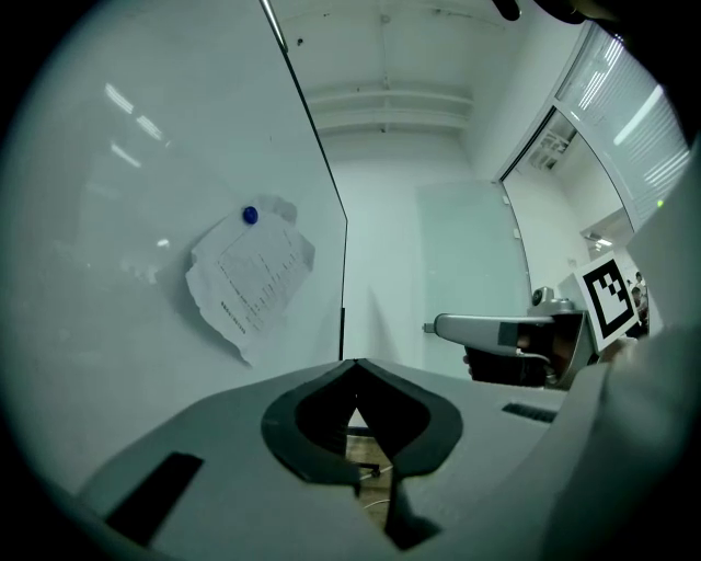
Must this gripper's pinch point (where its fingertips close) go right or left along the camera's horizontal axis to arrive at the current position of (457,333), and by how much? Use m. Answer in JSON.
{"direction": "right", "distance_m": 0.089}

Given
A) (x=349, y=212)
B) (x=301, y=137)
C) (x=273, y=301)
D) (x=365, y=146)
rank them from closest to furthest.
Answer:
(x=273, y=301) → (x=301, y=137) → (x=349, y=212) → (x=365, y=146)

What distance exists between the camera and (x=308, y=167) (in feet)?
1.446

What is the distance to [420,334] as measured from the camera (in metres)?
1.238

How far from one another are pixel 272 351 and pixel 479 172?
2.433m

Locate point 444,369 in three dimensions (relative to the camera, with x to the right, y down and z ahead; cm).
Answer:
(76.0, 74.6, 115.7)

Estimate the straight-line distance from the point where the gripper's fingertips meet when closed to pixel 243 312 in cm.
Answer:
21.7

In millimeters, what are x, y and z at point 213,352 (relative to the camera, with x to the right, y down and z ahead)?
(-184, 97, 171)

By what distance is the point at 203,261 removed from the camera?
0.528ft

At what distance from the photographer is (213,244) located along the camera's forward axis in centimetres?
17.5

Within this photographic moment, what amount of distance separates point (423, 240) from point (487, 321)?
4.506ft

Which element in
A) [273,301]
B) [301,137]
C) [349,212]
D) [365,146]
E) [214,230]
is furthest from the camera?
[365,146]

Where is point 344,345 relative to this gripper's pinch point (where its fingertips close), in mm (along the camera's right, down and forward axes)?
(-68, 497, 1199)

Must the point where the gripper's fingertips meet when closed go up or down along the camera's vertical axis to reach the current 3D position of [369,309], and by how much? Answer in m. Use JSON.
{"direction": "down", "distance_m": 0.196}

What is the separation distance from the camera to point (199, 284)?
0.495 feet

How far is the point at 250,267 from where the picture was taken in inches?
9.79

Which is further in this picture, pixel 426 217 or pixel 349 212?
pixel 349 212

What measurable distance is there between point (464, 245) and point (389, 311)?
862 mm

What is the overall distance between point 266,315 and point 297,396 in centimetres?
27.0

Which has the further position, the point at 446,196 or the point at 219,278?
the point at 446,196

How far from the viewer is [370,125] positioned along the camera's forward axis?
5.918 ft

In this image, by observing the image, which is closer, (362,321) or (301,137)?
(301,137)

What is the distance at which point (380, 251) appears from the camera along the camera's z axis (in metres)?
1.422

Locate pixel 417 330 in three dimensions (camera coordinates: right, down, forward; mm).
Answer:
(532, 412, 1247)

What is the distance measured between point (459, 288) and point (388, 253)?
663mm

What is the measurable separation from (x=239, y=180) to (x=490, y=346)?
14.72 inches

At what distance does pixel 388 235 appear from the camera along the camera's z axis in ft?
4.733
